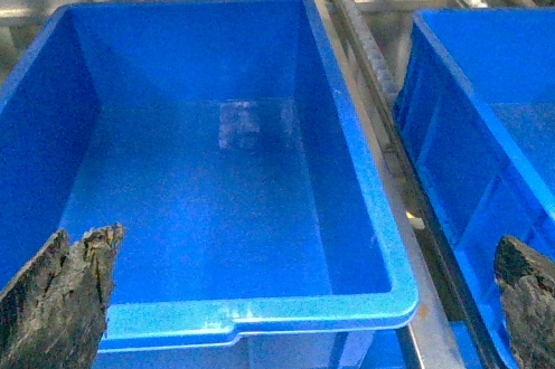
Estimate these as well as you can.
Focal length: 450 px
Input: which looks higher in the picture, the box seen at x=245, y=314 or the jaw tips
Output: The jaw tips
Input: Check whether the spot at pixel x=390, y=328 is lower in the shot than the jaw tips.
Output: Yes
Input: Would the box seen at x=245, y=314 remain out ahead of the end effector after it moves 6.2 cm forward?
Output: Yes
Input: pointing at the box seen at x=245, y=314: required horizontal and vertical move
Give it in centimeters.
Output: 2.1 to the left; 15.1 down
